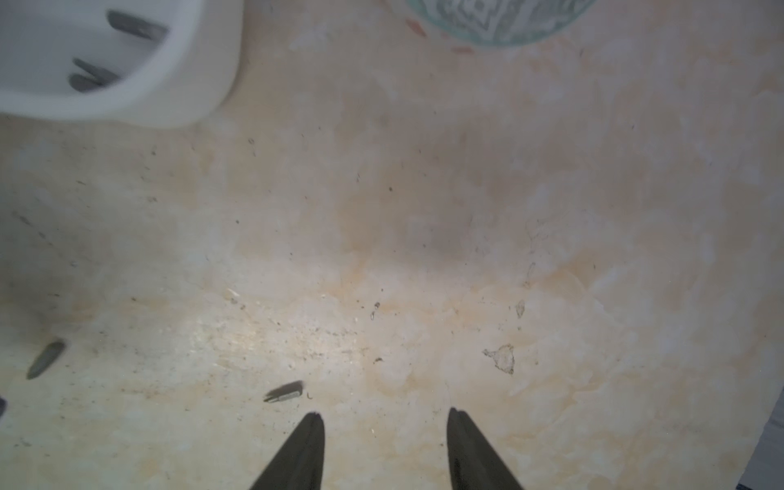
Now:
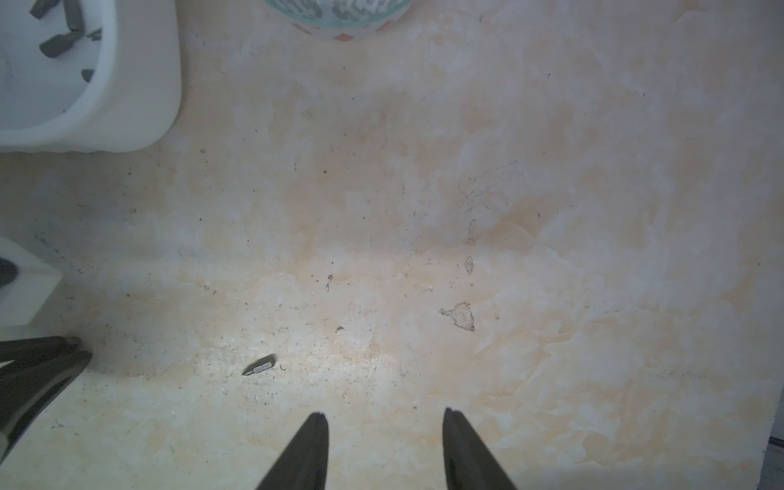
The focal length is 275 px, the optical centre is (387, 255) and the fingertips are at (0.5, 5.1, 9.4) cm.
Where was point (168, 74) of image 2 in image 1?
[232, 44]
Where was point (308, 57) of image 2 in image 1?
[392, 55]
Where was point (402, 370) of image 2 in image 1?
[435, 408]
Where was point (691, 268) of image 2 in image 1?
[711, 333]
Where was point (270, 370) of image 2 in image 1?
[295, 398]
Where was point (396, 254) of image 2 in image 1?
[450, 288]
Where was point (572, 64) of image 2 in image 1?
[655, 120]
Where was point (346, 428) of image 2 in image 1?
[368, 461]
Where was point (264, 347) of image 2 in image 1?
[292, 373]
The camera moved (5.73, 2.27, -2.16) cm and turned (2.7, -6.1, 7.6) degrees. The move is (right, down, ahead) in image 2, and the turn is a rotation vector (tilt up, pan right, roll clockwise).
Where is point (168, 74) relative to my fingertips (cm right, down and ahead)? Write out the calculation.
Same point in image 1: (232, 44)
Lens distortion: small
Corrected for the turn = (232, 44) rotated by (-2.7, 6.1, -7.6) degrees = (250, 93)
Disparity in x = 250 - 168 = 82 px
Pixels from centre = 250 - 387 = -137 px
Depth = (focal length * move right - pixels from centre * move ahead) / disparity = (275 * 5.73 - (-137) * (-2.16)) / 82 = (1575.75 - 295.92) / 82 = 1279.83 / 82 = 15.6 cm
Right of the camera ≈ -12.4 cm
Down from the camera ≈ -9.6 cm
Offset = (right, down, depth) - fingertips = (-12.4, -9.6, 15.6) - (0.5, 5.1, 9.4) = (-12.9, -14.7, 6.2) cm
If I closed now, would that point be between the fingertips? no
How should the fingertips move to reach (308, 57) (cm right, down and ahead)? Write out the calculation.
Same point in image 1: (392, 55)
Lens distortion: small
Corrected for the turn = (392, 55) rotated by (-2.7, 6.1, -7.6) degrees = (396, 73)
Disparity in x = 396 - 308 = 88 px
Pixels from centre = 396 - 387 = 9 px
Depth = (focal length * move right - pixels from centre * move ahead) / disparity = (275 * 5.73 - 9 * (-2.16)) / 88 = (1575.75 - (-19.44)) / 88 = 1595.19 / 88 = 18.1 cm
Right of the camera ≈ -5.2 cm
Down from the camera ≈ -12.1 cm
Offset = (right, down, depth) - fingertips = (-5.2, -12.1, 18.1) - (0.5, 5.1, 9.4) = (-5.7, -17.2, 8.7) cm
If I closed now, would that point be between the fingertips? no
